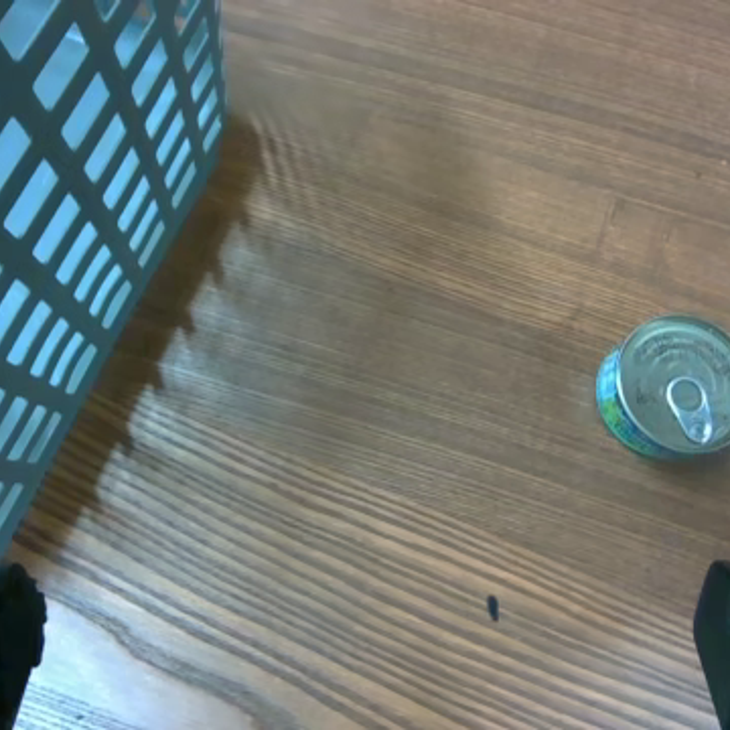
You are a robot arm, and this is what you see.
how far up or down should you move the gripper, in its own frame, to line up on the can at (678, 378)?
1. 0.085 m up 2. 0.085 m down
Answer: 2.
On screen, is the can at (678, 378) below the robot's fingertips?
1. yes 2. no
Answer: 2.
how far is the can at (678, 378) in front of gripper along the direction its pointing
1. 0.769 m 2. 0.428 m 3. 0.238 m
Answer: 3.
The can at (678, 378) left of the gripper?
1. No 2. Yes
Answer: 1.
